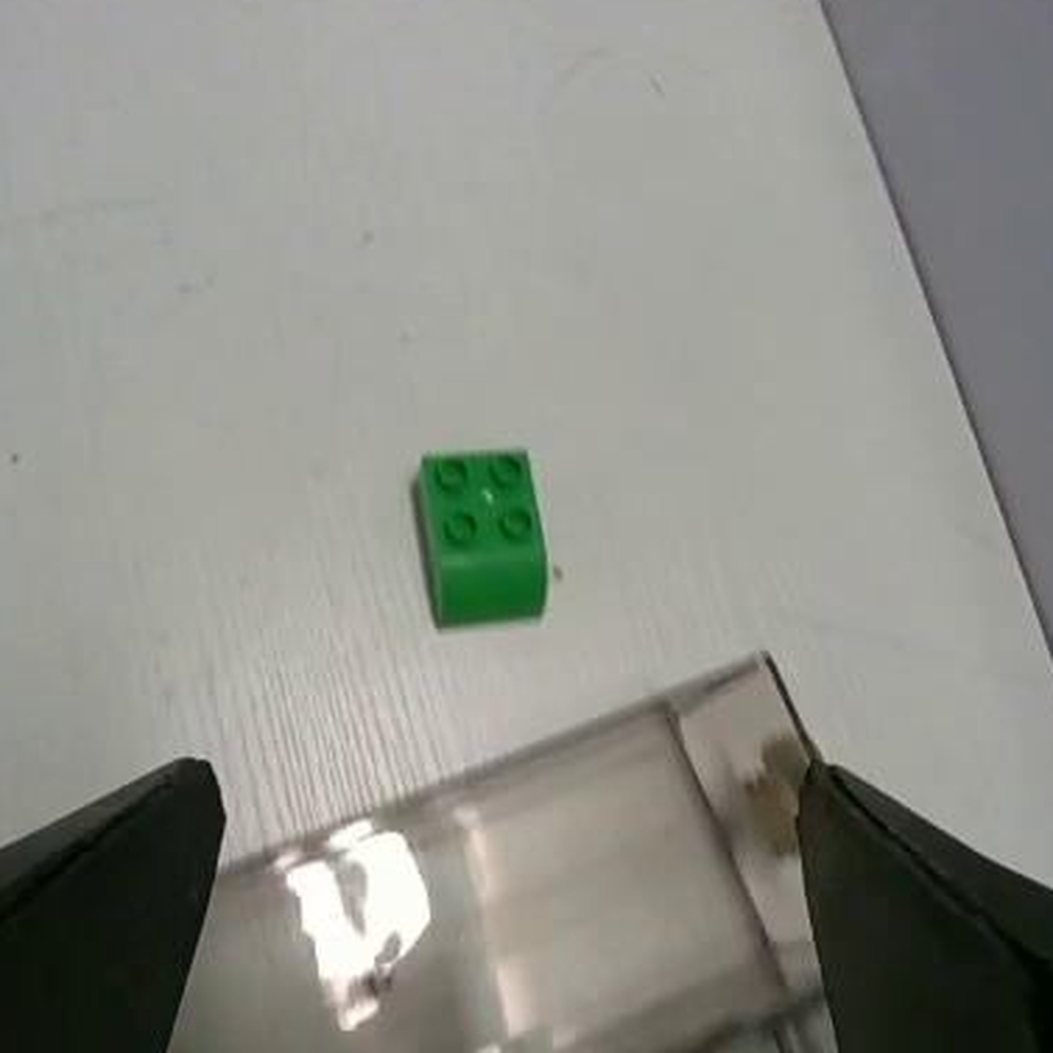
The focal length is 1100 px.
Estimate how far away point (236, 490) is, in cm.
31.7
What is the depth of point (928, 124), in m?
0.385
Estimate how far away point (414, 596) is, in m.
0.322
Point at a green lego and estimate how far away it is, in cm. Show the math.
Pixel: (476, 498)
Edges: (471, 453), (493, 622)
Span in the image = √((493 − 471)² + (622 − 453)²) = 170 px
True span ≈ 4.9 cm
Depth = focal length × true span ÷ span in the image = 1100 × 4.9 ÷ 170 = 31.7 cm
